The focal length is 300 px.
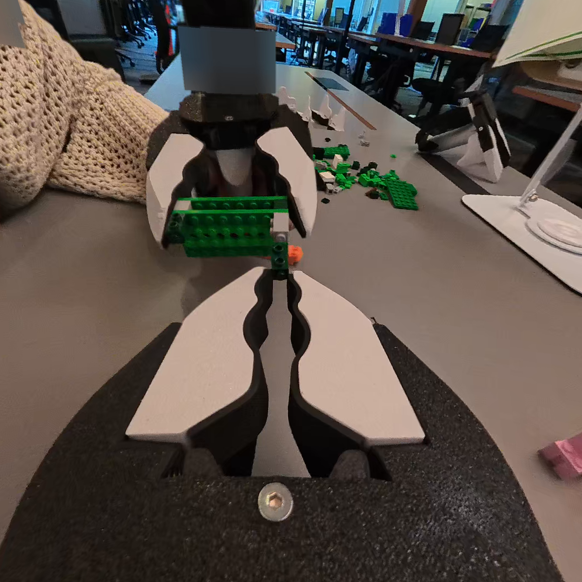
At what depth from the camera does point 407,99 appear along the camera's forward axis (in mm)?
4369

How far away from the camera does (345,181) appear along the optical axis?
0.428 meters

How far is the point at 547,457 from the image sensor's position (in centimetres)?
17.7

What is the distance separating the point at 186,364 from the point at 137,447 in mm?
23

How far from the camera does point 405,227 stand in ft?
1.199

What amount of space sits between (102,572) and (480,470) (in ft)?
0.217

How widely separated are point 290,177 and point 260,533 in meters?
0.170

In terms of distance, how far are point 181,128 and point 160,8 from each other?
4.003 meters

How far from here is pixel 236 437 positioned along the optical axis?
6.9 cm

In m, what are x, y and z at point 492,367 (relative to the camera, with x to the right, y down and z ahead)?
(0.147, 0.057, 0.224)

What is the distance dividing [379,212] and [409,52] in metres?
3.403

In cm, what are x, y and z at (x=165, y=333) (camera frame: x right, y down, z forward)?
(-3.8, 1.3, 8.8)

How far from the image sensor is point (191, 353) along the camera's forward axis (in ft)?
0.268

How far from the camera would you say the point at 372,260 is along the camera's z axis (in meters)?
0.304

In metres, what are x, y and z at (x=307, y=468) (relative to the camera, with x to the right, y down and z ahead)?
(0.008, 0.093, 0.154)

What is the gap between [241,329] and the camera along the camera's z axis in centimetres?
9.1

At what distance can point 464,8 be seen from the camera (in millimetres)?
4986

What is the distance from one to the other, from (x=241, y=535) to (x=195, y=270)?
0.229m
